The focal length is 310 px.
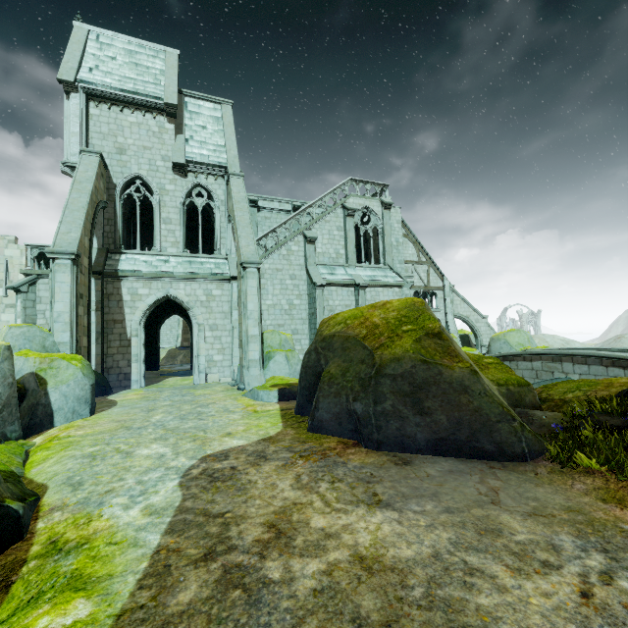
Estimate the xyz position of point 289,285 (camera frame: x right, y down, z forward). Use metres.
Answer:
(-1.59, -1.92, 20.83)

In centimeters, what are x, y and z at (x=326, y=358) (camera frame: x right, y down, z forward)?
(34, 123, 866)

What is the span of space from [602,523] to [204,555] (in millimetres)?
4440

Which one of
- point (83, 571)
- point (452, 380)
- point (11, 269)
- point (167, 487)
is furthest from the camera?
point (11, 269)

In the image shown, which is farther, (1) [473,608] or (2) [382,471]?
(2) [382,471]

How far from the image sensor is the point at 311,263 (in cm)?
2108

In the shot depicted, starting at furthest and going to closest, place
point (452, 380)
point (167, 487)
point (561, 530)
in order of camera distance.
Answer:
point (452, 380) > point (167, 487) > point (561, 530)

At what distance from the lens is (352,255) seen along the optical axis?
2234cm

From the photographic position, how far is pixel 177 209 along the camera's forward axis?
17.9m

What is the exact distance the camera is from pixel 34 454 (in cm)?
691

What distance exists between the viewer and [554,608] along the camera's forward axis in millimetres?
2527

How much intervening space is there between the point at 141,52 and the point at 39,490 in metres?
24.3

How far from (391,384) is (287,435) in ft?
8.89

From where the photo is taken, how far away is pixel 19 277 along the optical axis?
110ft

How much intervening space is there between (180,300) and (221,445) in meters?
12.0

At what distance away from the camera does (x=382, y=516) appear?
12.8 feet

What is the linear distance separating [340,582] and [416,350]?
189 inches

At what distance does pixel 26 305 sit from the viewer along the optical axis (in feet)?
49.6

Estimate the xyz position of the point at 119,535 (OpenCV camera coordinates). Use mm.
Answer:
(-2342, 2660, 3775)

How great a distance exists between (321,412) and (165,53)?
2466cm

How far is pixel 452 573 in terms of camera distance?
2.95 metres

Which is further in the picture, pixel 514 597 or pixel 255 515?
pixel 255 515

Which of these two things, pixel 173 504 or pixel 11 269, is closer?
pixel 173 504
